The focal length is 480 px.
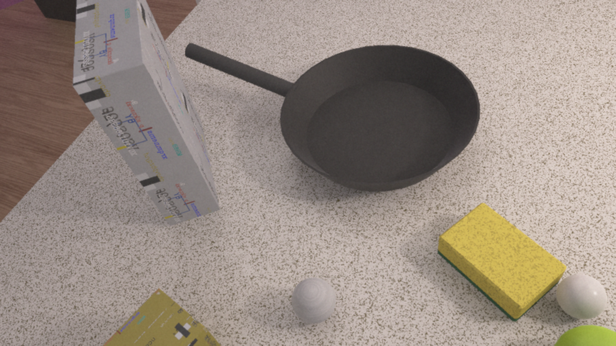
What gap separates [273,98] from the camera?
27.30 inches

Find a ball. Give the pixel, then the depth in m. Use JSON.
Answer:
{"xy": [581, 296], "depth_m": 0.418}

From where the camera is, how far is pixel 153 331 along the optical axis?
416mm

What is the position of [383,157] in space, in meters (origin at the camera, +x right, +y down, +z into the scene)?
(0.093, -0.019, 0.590)

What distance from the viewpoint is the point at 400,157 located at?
1.924ft

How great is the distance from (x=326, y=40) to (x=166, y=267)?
0.426 m

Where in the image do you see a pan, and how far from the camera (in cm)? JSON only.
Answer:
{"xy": [370, 113], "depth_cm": 64.0}

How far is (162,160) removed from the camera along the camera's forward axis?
498 millimetres

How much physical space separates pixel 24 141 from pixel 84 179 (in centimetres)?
171.2

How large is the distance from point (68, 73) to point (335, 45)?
2032 millimetres

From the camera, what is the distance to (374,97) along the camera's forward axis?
657 millimetres

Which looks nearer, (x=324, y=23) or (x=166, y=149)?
(x=166, y=149)

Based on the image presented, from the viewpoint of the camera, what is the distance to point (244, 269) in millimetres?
528

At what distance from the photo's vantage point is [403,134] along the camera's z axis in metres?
0.609

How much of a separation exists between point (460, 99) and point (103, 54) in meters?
0.409

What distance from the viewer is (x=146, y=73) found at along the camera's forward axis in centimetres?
41.8

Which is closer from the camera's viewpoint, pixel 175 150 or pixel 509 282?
pixel 509 282

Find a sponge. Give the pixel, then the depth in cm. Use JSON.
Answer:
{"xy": [500, 261], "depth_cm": 45.5}

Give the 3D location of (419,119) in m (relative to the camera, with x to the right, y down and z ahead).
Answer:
(0.143, -0.068, 0.620)

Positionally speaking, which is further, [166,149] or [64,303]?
[64,303]

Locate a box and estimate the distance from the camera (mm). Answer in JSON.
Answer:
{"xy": [143, 105], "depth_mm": 441}
